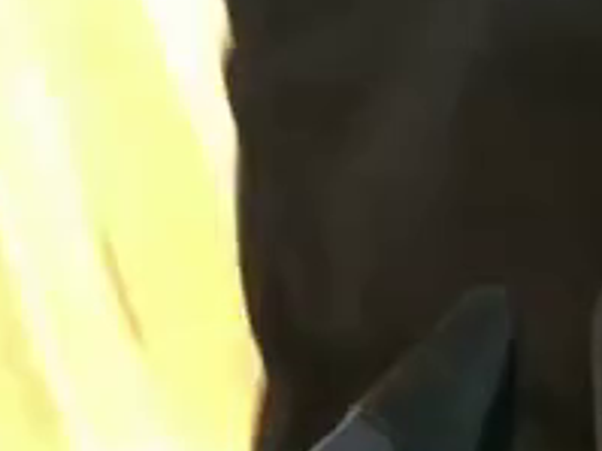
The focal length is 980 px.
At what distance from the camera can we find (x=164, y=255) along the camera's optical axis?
300 mm

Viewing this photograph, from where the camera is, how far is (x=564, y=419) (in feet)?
0.72

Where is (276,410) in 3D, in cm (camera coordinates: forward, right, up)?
(27.7, -0.5, -5.0)

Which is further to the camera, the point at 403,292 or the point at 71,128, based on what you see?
the point at 71,128

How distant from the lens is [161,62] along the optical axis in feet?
0.95

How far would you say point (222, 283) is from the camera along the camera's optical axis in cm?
28.7

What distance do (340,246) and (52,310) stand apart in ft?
0.40

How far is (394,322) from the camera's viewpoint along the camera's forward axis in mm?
243

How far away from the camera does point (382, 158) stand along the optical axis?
0.791ft

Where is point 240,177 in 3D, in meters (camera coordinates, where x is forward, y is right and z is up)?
(0.273, -0.015, 0.013)

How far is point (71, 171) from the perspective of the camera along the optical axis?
31.9 cm

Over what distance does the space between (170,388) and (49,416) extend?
0.187 ft

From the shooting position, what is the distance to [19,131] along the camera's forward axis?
1.088 feet

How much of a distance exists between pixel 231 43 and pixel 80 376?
12.6 centimetres

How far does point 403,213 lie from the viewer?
0.24 metres

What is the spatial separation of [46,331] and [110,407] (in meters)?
0.03

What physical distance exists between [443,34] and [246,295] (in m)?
0.10

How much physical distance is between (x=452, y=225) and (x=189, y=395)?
111mm

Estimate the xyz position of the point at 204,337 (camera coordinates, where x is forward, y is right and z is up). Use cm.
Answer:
(29.5, -2.7, -3.2)

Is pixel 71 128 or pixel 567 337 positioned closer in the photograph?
pixel 567 337
